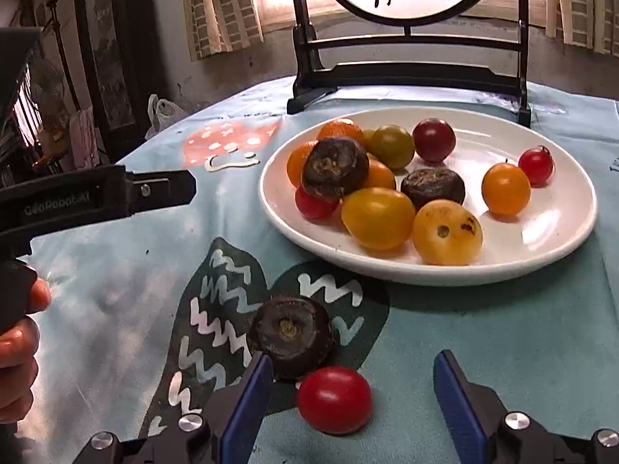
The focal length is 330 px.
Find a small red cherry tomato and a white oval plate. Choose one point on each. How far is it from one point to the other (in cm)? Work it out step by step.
Small red cherry tomato: at (313, 208), depth: about 21.5 cm
White oval plate: at (557, 220), depth: about 20.1 cm
Difference across the image: about 17.2 cm
Depth difference = 21.5 - 20.1 = 1.4 cm
Total distance = sqrt(difference across the image^2 + depth difference^2) = sqrt(17.2^2 + 1.4^2) = 17.3 cm
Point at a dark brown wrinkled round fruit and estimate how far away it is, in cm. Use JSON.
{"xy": [337, 165], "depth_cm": 18.4}
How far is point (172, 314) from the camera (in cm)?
19.3
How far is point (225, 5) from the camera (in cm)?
83.6
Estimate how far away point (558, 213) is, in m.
0.205
